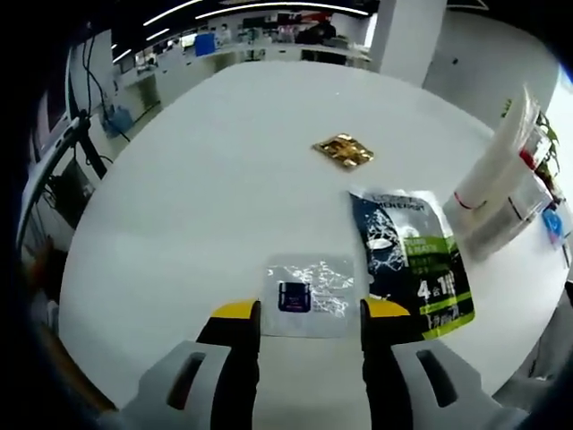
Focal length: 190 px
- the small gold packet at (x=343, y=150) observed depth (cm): 22.9
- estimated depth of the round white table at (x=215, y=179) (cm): 18.7
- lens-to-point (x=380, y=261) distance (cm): 14.4
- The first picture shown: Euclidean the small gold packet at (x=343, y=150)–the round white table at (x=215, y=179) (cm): 16.0
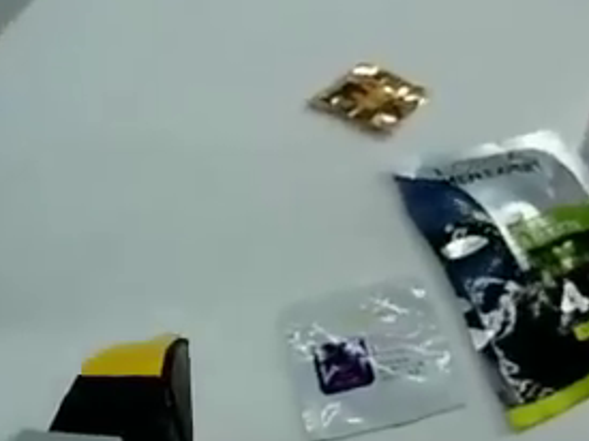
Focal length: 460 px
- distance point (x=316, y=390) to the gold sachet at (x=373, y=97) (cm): 19.8
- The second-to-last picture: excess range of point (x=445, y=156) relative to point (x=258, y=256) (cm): 12.7
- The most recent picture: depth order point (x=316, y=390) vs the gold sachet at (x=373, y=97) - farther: gold sachet at (x=373, y=97)
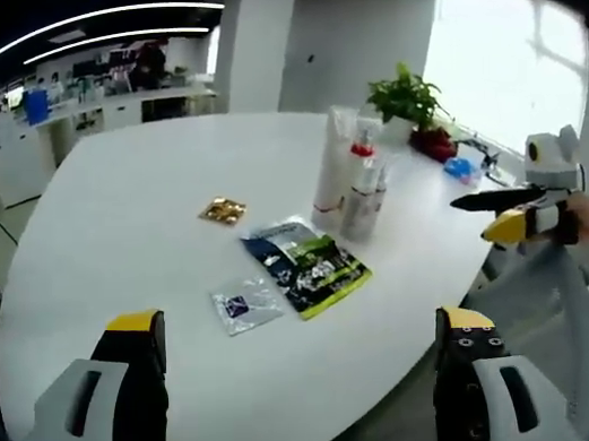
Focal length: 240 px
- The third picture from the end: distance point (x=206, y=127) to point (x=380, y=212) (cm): 28.5
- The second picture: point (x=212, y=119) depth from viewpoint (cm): 29.5
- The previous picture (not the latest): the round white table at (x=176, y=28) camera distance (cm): 39.6
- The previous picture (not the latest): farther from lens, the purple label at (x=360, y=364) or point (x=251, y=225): point (x=251, y=225)
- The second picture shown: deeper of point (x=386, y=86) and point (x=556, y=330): point (x=386, y=86)
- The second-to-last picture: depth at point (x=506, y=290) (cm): 18.7
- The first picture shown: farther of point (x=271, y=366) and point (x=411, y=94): point (x=411, y=94)
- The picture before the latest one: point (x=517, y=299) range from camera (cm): 18.3
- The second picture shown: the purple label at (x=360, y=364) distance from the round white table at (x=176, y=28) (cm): 34.9
